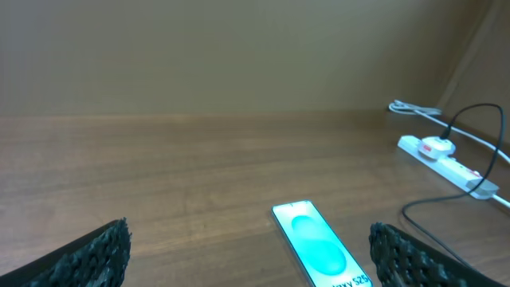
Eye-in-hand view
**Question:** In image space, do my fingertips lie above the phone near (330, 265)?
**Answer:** yes

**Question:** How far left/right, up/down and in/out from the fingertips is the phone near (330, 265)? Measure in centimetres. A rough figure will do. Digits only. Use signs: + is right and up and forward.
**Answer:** +9, -19, +14

